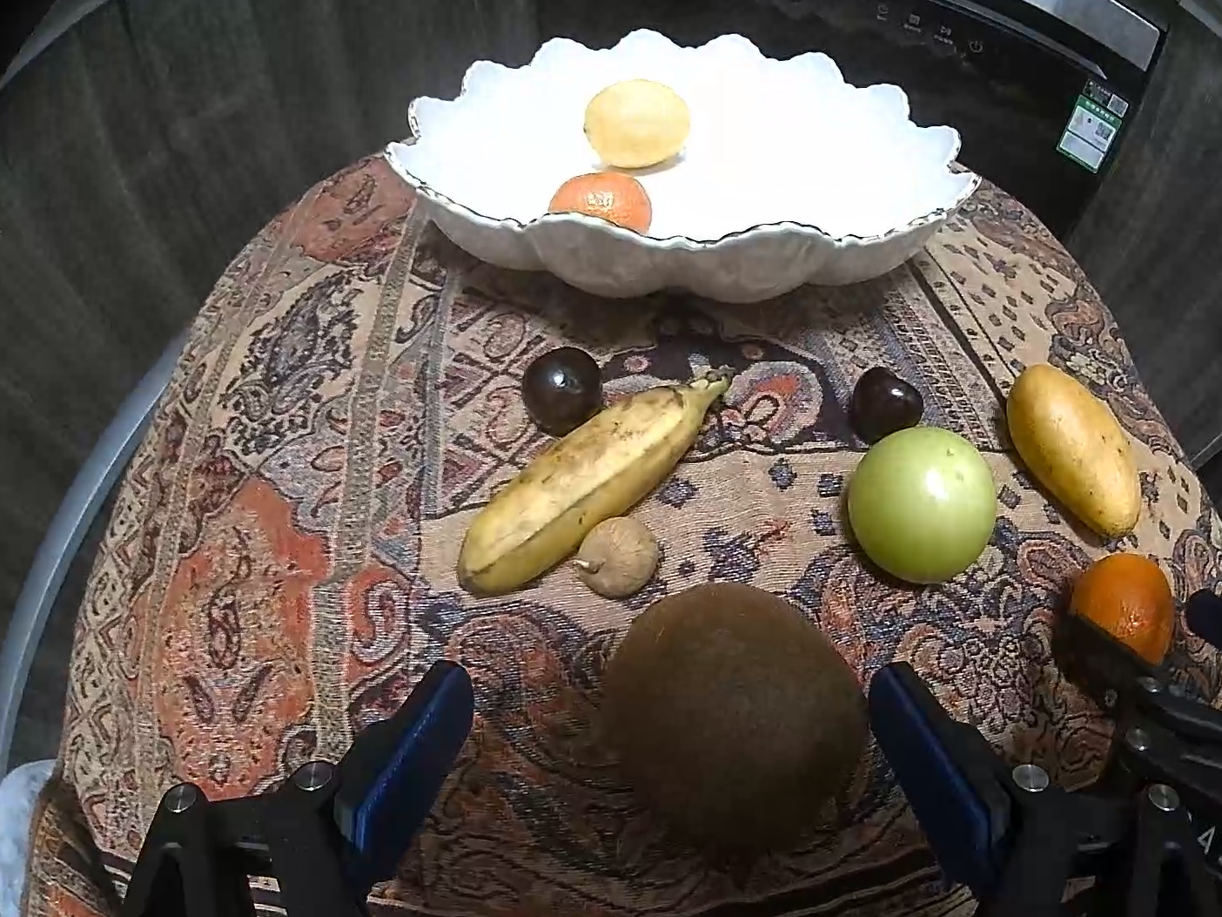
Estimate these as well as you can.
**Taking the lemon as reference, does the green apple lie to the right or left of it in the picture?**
right

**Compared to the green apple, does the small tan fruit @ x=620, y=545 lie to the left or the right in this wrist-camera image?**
left

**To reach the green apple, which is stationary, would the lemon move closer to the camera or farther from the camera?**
closer

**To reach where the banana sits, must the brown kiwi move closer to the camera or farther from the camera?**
farther

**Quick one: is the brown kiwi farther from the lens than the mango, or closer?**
closer

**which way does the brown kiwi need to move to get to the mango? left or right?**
right

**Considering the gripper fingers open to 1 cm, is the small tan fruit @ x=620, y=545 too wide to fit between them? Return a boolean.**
true

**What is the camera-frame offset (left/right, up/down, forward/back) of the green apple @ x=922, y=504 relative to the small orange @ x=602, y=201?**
right 9.8 cm, down 12.6 cm and back 5.3 cm

